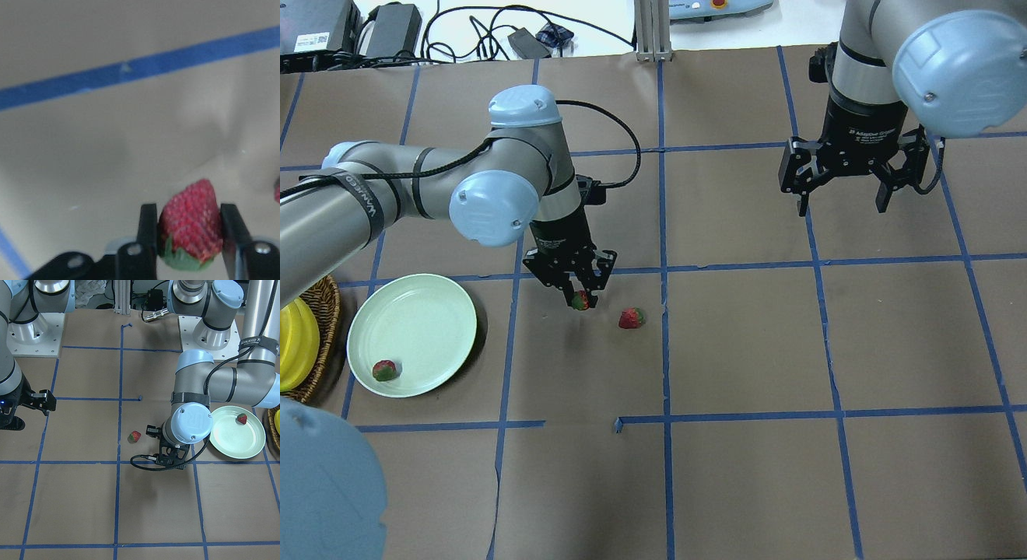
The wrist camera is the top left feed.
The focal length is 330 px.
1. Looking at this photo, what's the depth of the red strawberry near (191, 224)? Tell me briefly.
About 13.6 centimetres.
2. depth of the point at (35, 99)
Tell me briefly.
15.2 centimetres or so.
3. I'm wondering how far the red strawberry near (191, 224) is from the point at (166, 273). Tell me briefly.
Straight line: 11.4 centimetres.
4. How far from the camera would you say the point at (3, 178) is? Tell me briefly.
17.6 centimetres from the camera.
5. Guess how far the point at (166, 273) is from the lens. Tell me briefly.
Approximately 23.3 centimetres.
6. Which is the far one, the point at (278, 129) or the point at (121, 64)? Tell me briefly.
Looks like the point at (278, 129).
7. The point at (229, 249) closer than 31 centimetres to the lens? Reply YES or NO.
YES
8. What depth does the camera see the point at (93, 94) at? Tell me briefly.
Looks like 15.2 centimetres.
